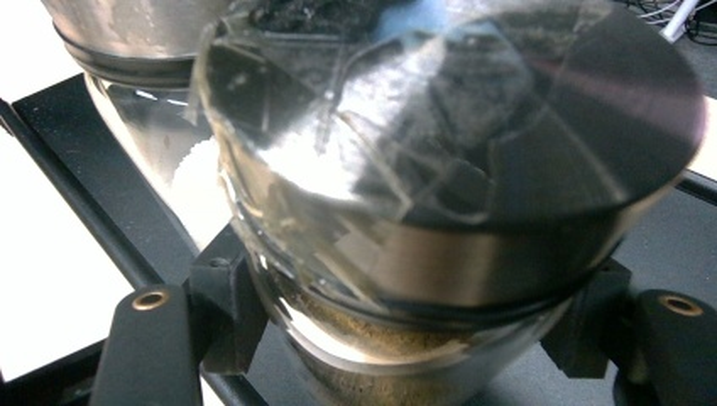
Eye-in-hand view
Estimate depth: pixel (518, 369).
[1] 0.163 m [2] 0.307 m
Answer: [1]
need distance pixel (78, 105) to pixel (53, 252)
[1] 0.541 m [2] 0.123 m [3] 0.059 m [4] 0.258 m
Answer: [2]
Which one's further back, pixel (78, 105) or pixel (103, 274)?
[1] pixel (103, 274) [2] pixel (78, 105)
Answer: [2]
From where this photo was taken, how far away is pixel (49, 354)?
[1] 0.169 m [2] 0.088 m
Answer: [1]
